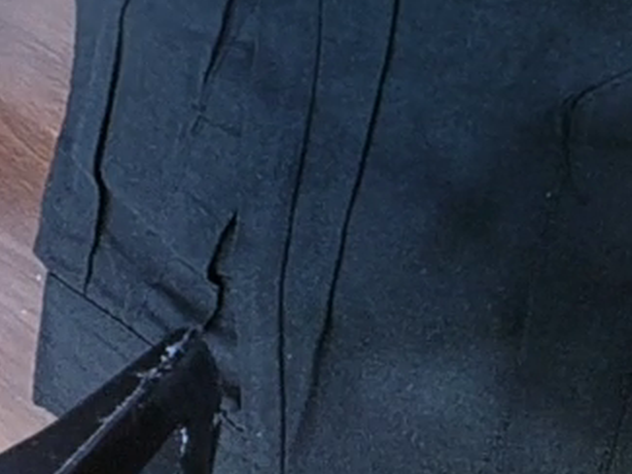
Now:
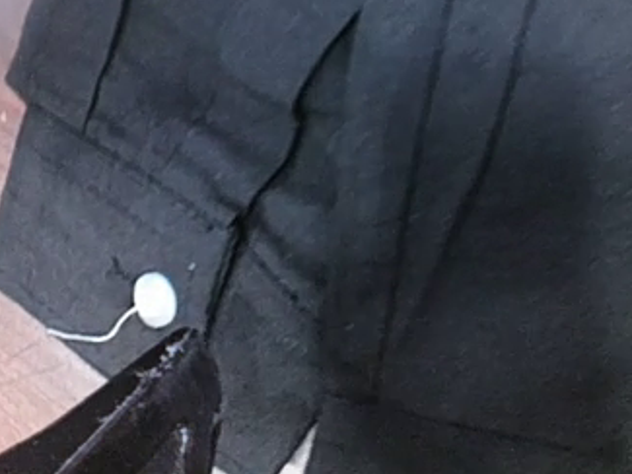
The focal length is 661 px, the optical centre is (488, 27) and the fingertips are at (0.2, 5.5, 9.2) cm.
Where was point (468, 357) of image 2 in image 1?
[346, 456]
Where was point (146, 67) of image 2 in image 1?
[121, 244]
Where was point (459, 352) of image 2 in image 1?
[339, 452]
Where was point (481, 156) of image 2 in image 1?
[326, 313]
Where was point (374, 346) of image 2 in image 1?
[277, 448]
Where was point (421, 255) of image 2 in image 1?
[296, 385]
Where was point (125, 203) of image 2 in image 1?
[115, 344]
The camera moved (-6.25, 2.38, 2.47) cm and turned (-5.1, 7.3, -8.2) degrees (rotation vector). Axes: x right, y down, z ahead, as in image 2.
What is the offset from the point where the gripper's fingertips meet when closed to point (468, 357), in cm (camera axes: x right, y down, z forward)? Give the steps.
In image 1: (346, 456)
Lens distortion: too large to triangulate
Estimated depth ~ 10.9 cm
Right of the camera ~ -0.3 cm
Down from the camera ~ 6.0 cm
Offset = (right, down, depth) - fingertips = (-0.3, 6.0, 10.9) - (0.2, 5.5, 9.2) = (-0.5, 0.5, 1.7) cm
If I closed now, would that point be between the fingertips? maybe
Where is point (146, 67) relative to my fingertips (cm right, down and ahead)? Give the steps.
In image 1: (121, 244)
Lens distortion: too large to triangulate
Estimated depth ~ 13.2 cm
Right of the camera ~ -7.5 cm
Down from the camera ~ 0.9 cm
Offset = (right, down, depth) - fingertips = (-7.5, 0.9, 13.2) - (0.2, 5.5, 9.2) = (-7.7, -4.6, 4.0) cm
If I closed now, would that point be between the fingertips? no
